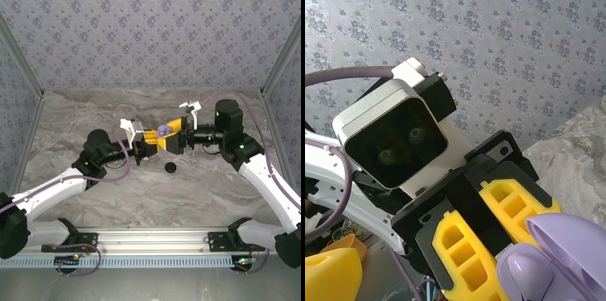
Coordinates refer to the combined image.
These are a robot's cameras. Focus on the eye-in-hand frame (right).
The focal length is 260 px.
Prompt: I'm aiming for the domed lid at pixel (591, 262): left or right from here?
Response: right

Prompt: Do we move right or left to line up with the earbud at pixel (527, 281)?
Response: right

